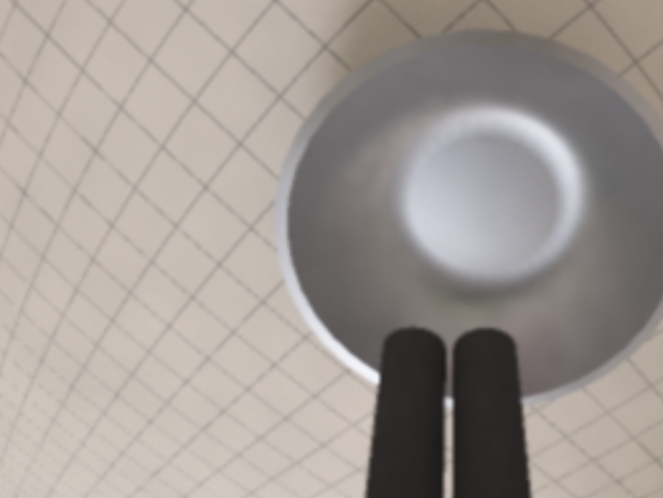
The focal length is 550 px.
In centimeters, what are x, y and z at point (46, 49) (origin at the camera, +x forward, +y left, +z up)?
(14.6, 8.9, 6.0)

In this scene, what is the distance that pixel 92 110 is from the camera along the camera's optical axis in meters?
0.152

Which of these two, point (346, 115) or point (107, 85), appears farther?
point (107, 85)

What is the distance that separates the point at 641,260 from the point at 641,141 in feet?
0.101

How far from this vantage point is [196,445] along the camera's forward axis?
0.695ft

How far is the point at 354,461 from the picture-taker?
0.194 meters

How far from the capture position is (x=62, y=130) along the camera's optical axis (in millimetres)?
157

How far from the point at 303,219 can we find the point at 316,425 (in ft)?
0.308

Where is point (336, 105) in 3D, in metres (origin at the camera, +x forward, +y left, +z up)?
(0.105, 0.000, 0.028)

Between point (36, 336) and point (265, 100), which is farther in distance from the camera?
point (36, 336)

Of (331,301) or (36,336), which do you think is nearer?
(331,301)

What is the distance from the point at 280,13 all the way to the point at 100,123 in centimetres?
6.5

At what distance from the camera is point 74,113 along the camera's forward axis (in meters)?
0.154

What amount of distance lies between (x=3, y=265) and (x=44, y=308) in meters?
0.024

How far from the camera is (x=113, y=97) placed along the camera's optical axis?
14.8 centimetres

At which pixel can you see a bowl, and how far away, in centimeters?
(486, 207), 13.3 centimeters

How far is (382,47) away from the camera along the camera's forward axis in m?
0.125

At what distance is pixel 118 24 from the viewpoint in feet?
0.452
